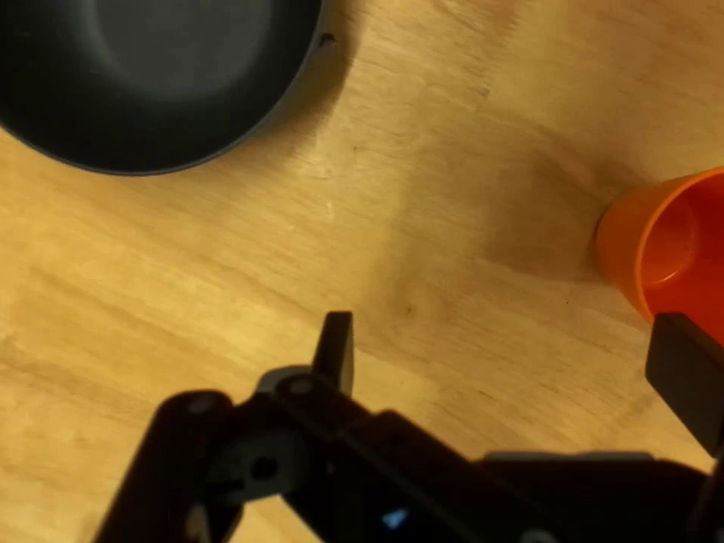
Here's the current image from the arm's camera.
the surface at (516, 170) distance to camera: 11.9 inches.
the surface at (33, 338) distance to camera: 13.7 inches.
the surface at (428, 452) distance to camera: 3.4 inches.
the surface at (677, 34) distance to camera: 11.0 inches.
the surface at (454, 160) distance to camera: 12.0 inches.
the surface at (211, 36) distance to camera: 11.8 inches.
the surface at (362, 219) distance from lens: 12.4 inches.
